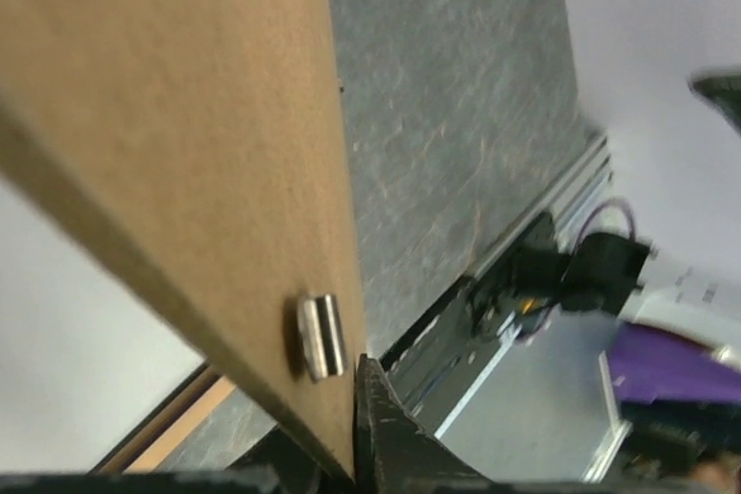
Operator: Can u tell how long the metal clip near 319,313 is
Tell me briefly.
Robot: The overall length of the metal clip near 319,313 works out to 12 millimeters.
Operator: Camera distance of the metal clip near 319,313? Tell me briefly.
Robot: The metal clip near 319,313 sits 84 millimeters from the camera.
